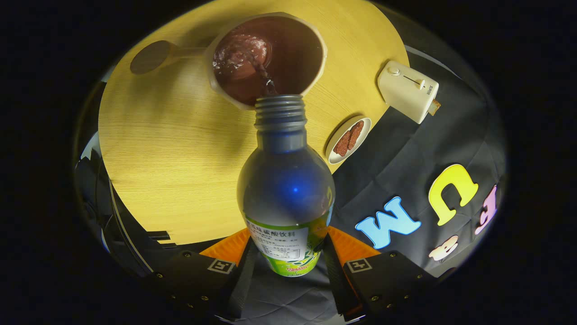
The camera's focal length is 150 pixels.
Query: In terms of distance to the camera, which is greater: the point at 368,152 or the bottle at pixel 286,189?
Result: point at 368,152
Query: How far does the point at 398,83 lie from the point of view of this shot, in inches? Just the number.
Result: 9.5
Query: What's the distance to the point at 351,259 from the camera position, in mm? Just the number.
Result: 76
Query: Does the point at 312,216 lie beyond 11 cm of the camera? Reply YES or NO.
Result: NO
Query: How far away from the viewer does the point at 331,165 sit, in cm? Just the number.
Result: 56.9
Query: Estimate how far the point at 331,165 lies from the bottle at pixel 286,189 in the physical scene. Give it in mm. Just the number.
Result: 524
